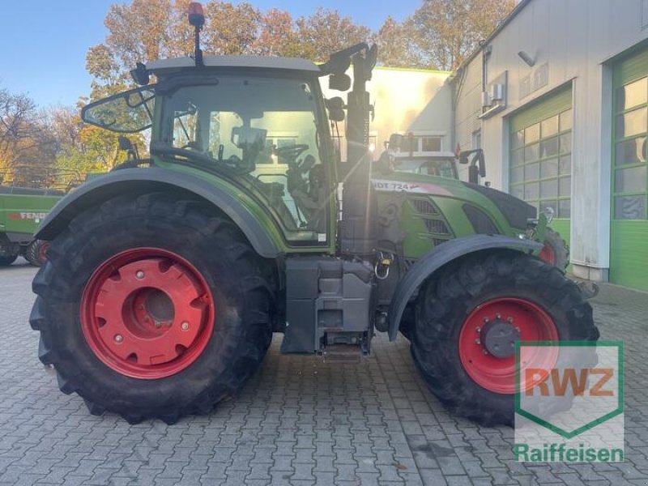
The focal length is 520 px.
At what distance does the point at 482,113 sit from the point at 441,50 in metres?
15.5

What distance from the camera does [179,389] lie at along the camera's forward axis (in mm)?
3361

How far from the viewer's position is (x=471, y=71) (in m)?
16.0

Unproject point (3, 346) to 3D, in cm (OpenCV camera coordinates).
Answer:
(-336, 108, 543)

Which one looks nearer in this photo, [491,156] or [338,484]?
[338,484]

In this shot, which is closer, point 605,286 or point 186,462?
point 186,462

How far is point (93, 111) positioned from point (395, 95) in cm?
1525

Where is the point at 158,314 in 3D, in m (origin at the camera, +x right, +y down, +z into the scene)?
(-1.14, 0.49, 3.56)

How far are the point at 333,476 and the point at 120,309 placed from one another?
175cm

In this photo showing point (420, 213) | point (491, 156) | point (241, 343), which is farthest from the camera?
point (491, 156)

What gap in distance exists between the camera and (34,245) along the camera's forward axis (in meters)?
12.5

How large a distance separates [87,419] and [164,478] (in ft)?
3.54

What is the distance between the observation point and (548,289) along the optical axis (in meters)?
3.34

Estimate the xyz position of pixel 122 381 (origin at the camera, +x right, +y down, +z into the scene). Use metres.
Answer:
(-1.32, 0.91, 3.40)

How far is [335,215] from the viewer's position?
12.3 ft

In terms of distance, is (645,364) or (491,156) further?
(491,156)

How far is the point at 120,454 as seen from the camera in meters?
3.07

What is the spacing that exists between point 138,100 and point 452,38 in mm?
26910

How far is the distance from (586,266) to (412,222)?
655 centimetres

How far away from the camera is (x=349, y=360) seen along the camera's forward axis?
3.48 m

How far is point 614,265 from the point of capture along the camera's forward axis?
877 centimetres

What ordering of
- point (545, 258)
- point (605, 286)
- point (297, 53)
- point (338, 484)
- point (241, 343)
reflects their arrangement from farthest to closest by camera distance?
point (297, 53) > point (605, 286) > point (545, 258) > point (241, 343) > point (338, 484)

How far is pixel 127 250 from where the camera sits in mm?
3377
